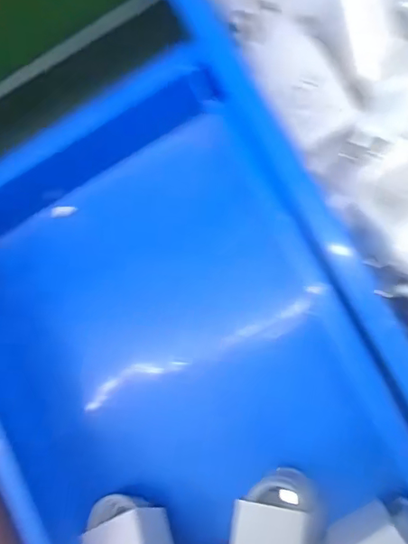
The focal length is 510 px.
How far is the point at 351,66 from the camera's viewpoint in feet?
0.834

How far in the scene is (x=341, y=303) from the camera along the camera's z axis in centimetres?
35.7

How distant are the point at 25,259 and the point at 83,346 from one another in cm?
7.1

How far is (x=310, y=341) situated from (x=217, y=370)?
0.073m

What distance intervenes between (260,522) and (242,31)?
0.873ft

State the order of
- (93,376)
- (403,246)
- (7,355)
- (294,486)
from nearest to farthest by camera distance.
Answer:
(403,246)
(294,486)
(7,355)
(93,376)

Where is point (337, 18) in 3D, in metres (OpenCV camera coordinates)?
(0.066, -0.125, 0.258)

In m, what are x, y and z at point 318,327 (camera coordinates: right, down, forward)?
(0.083, 0.041, 0.368)

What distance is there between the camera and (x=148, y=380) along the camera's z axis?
0.371m

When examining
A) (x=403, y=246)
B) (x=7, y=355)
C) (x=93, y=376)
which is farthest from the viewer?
(x=93, y=376)

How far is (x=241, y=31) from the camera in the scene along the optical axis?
27.3 cm

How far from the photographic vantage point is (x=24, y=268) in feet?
1.096

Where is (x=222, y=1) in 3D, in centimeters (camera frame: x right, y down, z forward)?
(1.0, -14.0, 27.4)

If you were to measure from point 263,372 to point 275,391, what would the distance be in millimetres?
17

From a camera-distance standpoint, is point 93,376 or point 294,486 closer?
point 294,486

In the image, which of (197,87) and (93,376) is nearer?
(197,87)

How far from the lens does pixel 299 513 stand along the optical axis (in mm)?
276

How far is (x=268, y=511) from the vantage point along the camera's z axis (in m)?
0.279

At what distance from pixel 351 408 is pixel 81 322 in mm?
198

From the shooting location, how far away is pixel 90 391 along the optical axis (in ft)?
1.139

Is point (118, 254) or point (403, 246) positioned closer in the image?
point (403, 246)

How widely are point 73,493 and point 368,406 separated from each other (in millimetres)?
201

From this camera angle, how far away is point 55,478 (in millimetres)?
293
